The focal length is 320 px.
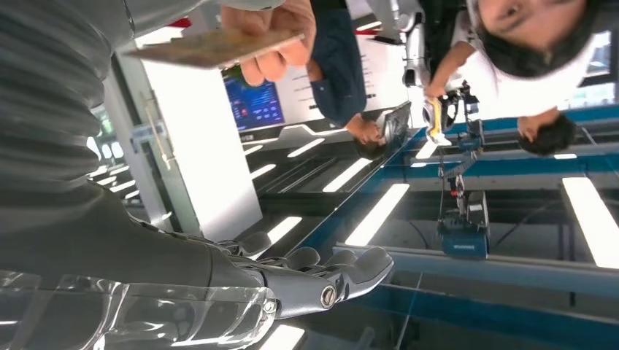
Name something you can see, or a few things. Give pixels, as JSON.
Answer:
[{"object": "ID card", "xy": [212, 48]}]

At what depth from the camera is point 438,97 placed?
1.596 m

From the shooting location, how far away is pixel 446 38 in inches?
62.35

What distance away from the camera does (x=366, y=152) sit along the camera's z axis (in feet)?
7.234

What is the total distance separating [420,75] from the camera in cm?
157.0

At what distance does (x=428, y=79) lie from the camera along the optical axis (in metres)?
1.573

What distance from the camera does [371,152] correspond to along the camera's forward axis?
7.193 feet
